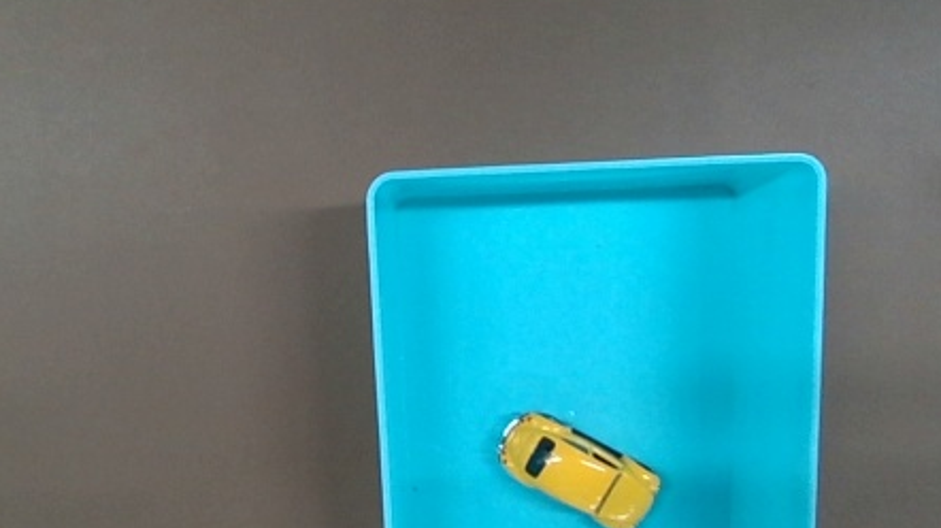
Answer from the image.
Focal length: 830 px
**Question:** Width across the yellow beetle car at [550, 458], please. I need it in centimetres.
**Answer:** I'd put it at 4.5 centimetres.

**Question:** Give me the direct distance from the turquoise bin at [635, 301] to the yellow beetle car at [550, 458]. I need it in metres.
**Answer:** Roughly 0.119 metres in a straight line.

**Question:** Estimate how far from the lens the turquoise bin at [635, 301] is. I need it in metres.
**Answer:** Estimated at 0.541 metres.

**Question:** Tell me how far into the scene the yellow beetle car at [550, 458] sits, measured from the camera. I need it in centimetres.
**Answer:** About 52.2 centimetres from the camera.

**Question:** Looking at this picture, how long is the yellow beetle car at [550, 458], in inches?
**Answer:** 4.1 inches end to end.

